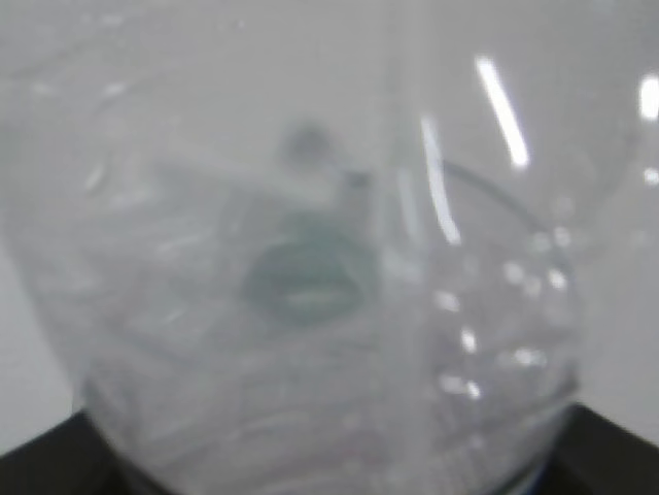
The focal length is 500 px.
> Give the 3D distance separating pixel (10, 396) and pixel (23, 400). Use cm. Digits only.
1.3
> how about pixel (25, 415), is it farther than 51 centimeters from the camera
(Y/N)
N
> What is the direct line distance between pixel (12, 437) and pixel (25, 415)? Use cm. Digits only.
1.7
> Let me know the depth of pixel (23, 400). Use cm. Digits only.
34.7
